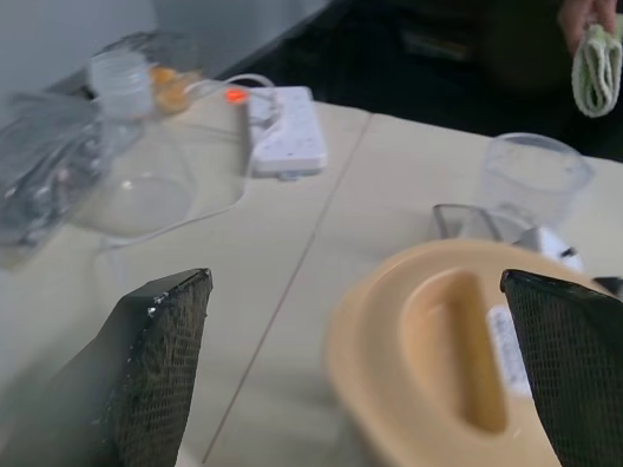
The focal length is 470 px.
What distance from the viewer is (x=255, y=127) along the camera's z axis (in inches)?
23.02

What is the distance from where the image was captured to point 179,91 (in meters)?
0.645

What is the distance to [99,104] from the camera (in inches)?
16.88

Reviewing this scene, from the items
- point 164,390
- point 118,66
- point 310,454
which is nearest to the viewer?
point 164,390

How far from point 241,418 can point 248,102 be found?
438mm

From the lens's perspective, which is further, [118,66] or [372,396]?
[118,66]

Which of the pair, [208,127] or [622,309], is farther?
[208,127]

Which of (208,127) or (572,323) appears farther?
(208,127)

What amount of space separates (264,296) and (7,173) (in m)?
0.303

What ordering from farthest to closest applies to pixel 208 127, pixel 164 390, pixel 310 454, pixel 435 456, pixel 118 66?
1. pixel 208 127
2. pixel 118 66
3. pixel 310 454
4. pixel 435 456
5. pixel 164 390

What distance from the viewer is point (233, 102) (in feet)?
2.193

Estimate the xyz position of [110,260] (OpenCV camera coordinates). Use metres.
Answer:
(-0.194, 0.026, 0.448)

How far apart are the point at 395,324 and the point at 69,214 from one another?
1.366 ft

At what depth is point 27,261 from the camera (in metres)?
0.445

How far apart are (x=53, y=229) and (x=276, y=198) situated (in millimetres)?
232

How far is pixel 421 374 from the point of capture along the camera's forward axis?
0.180m

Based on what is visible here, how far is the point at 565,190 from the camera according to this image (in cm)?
43.5

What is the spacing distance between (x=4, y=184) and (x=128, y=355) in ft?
1.665

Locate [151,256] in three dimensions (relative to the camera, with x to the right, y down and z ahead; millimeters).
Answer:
(-156, 22, 453)

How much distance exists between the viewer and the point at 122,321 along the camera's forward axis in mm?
68

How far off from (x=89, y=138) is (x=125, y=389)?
0.501 metres

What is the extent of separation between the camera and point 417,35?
1064 mm

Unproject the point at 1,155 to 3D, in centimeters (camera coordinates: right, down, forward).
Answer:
(-33.3, -8.5, 50.0)
